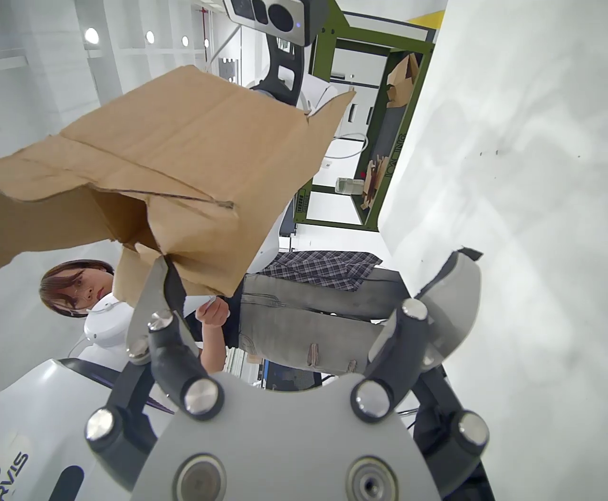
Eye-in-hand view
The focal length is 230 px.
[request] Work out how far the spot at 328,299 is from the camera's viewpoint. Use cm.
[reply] 67.9cm
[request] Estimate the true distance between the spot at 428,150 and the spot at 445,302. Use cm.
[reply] 35.6cm
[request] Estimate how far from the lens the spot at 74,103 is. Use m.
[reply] 3.033m
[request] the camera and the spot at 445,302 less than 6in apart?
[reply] yep
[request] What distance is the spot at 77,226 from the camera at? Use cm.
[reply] 11.4cm
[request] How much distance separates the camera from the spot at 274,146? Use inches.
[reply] 3.9in
